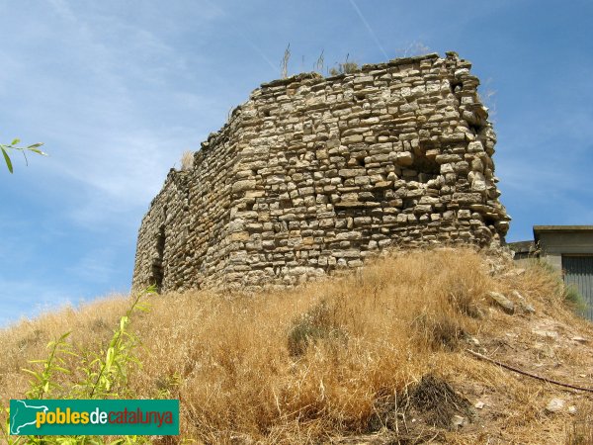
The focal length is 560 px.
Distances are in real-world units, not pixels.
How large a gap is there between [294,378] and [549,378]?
2.54 meters

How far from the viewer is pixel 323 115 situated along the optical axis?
31.8 feet

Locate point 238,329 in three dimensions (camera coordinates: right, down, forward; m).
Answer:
(-0.64, 1.19, 6.24)

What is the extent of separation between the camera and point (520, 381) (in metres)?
5.43

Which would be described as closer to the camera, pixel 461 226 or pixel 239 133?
pixel 461 226

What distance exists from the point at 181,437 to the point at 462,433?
2314mm

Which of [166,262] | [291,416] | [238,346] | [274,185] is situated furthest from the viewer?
[166,262]

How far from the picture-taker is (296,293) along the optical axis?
8656 millimetres

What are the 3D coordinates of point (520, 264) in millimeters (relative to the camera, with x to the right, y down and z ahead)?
(3458, 649, 8680)

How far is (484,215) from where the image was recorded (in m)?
8.70

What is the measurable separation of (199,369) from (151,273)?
9.43 metres

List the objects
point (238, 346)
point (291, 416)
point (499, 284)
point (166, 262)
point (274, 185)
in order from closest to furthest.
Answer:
point (291, 416) < point (238, 346) < point (499, 284) < point (274, 185) < point (166, 262)

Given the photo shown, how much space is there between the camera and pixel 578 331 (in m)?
7.06

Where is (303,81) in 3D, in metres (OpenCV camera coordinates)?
(0.13, -2.52, 10.06)

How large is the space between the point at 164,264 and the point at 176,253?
1328 millimetres

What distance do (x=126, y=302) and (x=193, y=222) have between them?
7.35 ft

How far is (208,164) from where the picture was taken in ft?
38.0

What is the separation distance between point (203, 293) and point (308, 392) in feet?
16.3

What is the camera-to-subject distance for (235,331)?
6168 mm

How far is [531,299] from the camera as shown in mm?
7684

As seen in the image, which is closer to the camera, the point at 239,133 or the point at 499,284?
the point at 499,284

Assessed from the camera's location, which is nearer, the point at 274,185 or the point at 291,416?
the point at 291,416

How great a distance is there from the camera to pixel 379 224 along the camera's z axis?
8953mm
